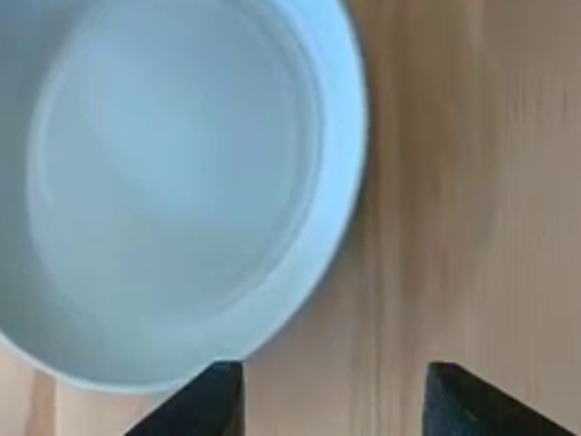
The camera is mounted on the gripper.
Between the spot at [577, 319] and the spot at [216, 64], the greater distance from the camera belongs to the spot at [216, 64].
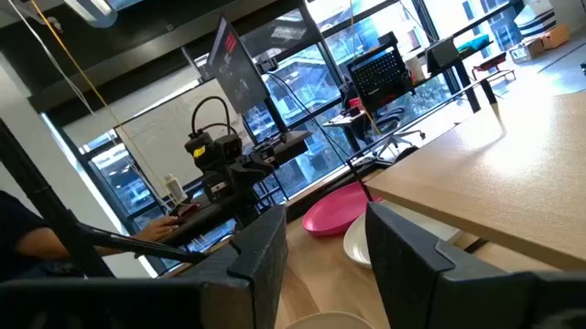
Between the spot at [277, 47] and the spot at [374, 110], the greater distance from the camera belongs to the spot at [277, 47].
